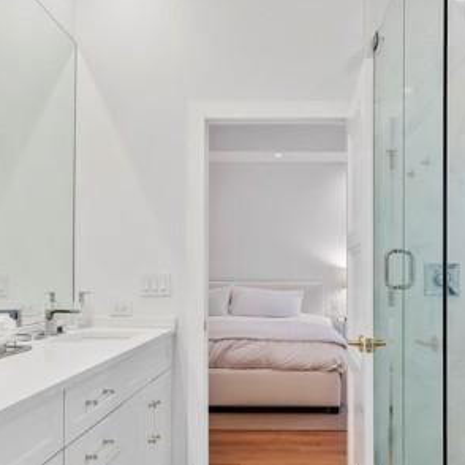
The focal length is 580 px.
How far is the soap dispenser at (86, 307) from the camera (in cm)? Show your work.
Edges: (84, 291), (84, 328)
True size: about 19.6 cm
Size in the image = 328 - 291 = 37 px
Distance = focal length * true size / size in the image = 580 * 19.6 / 37 = 307.2 cm
